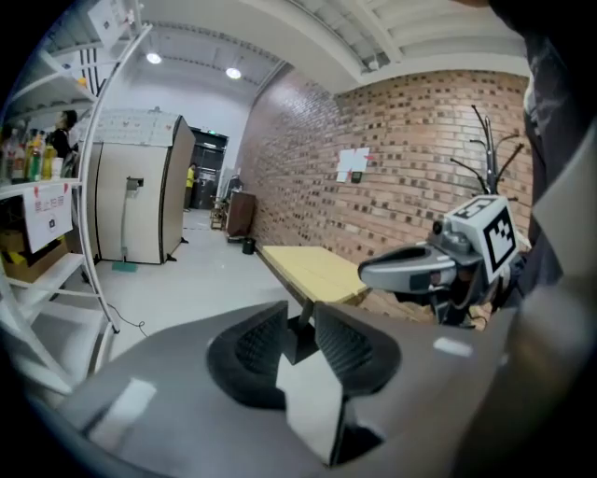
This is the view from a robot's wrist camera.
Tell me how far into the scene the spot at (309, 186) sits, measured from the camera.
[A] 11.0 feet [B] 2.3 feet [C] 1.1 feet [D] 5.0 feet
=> D
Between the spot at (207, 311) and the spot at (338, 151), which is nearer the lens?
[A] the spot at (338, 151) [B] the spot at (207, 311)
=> B
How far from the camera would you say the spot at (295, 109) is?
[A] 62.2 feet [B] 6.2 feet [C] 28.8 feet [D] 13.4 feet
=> B
